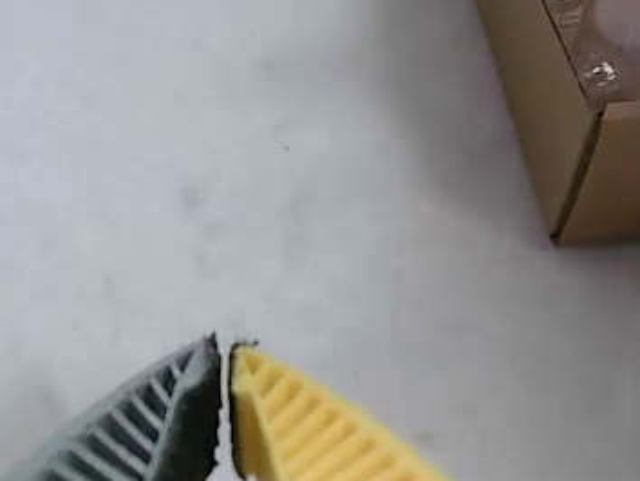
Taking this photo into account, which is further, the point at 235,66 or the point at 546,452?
the point at 235,66

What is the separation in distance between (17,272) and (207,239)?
0.212 ft

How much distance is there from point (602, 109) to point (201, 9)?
0.190 meters

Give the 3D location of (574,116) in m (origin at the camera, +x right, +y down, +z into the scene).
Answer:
(0.074, -0.036, 0.243)

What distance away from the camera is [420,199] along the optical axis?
28.6 cm

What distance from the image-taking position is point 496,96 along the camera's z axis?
0.310 metres

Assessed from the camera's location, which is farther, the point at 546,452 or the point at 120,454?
the point at 546,452

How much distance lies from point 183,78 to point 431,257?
0.126 metres

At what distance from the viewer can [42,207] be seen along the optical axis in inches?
11.29

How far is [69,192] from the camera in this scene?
290 mm

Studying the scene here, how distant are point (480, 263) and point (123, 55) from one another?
6.63 inches

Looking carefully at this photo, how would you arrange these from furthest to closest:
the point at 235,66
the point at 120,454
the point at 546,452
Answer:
the point at 235,66 → the point at 546,452 → the point at 120,454

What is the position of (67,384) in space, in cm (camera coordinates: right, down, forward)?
(-7.7, 4.4, 24.8)

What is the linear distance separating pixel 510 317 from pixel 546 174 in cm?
4.9

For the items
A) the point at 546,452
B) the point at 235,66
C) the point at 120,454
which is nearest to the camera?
the point at 120,454

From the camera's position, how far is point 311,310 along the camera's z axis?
0.868 ft

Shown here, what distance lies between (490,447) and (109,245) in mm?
139

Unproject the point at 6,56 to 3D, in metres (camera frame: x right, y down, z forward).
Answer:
(-0.131, -0.077, 0.332)

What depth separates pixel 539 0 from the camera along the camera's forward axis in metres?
0.258

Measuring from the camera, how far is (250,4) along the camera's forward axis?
34.7 centimetres

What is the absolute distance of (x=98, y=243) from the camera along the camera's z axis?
0.277 meters

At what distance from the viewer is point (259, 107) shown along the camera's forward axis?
313 millimetres
